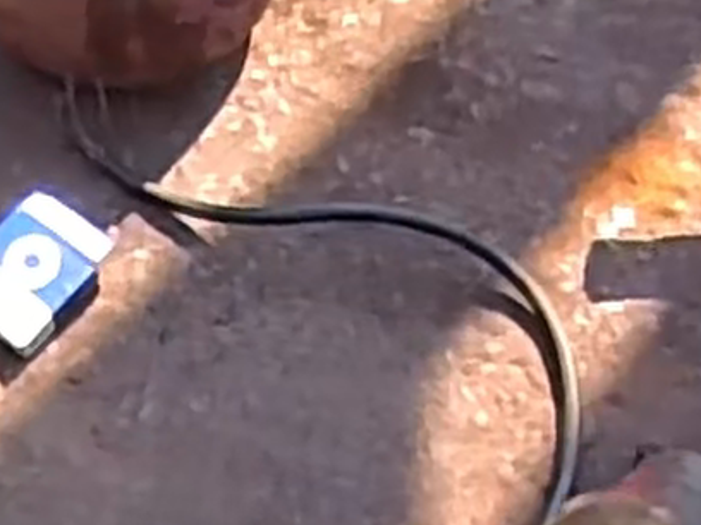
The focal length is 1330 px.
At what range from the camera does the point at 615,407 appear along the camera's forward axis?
0.777 metres

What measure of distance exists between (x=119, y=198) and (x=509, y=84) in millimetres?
269

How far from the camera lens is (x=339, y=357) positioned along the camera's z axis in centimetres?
77.5

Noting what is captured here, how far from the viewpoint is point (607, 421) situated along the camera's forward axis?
30.49 inches

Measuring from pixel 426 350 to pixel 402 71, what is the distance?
0.681ft

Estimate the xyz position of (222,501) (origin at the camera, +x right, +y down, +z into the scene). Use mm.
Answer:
(-70, 130, 724)

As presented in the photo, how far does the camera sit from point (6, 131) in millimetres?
835

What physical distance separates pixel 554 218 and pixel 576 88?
0.107m

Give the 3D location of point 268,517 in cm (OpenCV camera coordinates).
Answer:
(-4.5, 13.7, 72.2)

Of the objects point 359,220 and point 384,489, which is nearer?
point 384,489

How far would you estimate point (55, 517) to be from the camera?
27.89 inches

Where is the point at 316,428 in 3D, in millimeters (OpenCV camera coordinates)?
(-19, 93, 752)

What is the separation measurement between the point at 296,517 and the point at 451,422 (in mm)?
105

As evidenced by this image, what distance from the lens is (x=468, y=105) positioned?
877mm

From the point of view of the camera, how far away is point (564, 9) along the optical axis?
3.013ft

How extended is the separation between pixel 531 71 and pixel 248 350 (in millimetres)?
279

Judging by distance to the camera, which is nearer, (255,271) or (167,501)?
(167,501)

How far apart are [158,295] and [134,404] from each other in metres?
0.071

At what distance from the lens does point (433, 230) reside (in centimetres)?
82.0

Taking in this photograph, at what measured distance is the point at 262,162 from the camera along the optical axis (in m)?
0.839
